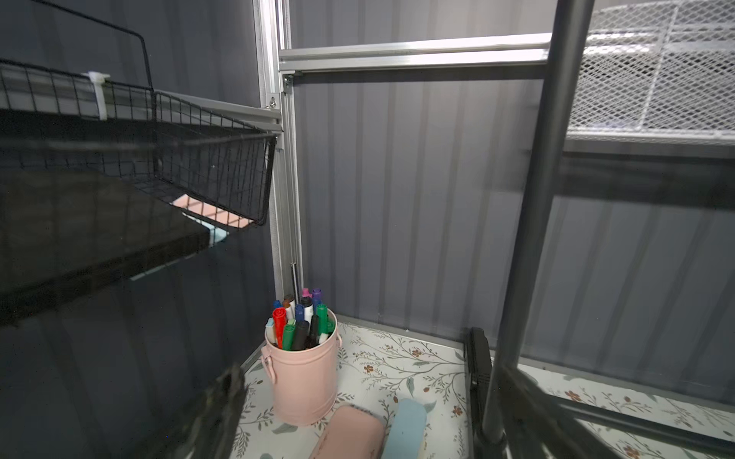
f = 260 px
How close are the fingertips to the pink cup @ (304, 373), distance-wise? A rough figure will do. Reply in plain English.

The pink cup @ (304, 373) is located 0.25 m from the end effector's fingertips.

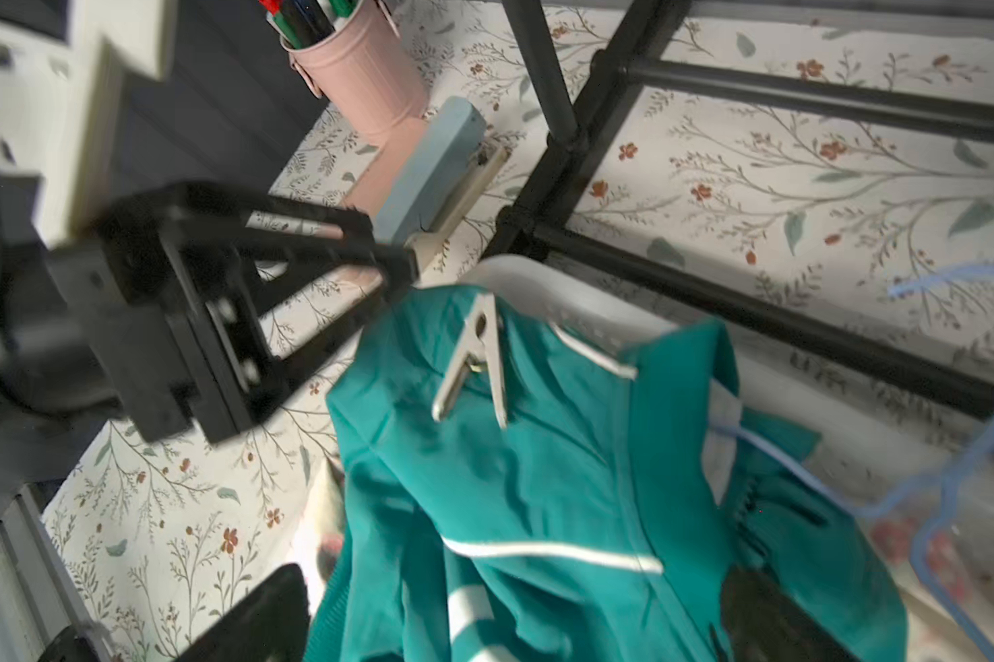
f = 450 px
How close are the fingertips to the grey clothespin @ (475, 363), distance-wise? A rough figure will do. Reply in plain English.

The grey clothespin @ (475, 363) is located 0.11 m from the end effector's fingertips.

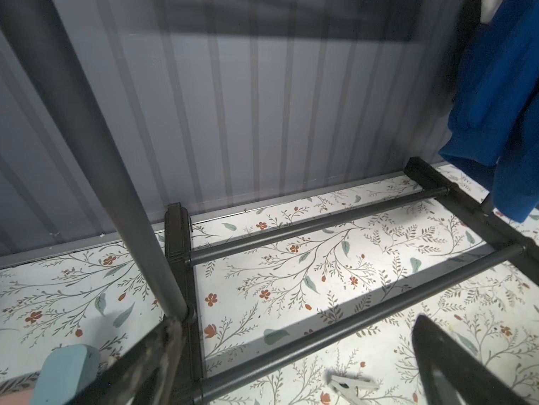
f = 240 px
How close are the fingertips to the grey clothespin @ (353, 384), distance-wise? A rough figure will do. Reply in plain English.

The grey clothespin @ (353, 384) is located 0.25 m from the end effector's fingertips.

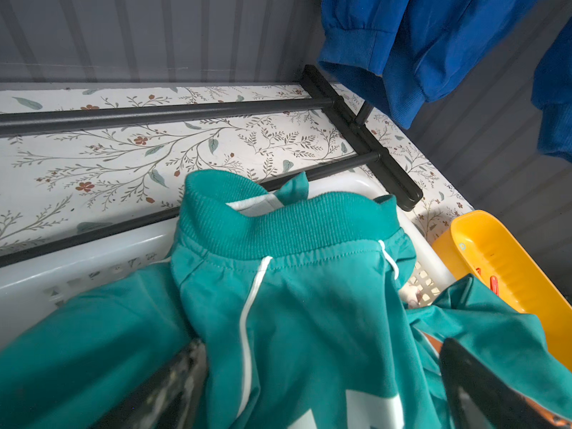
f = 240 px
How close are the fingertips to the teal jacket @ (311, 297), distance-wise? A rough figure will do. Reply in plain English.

The teal jacket @ (311, 297) is located 0.04 m from the end effector's fingertips.

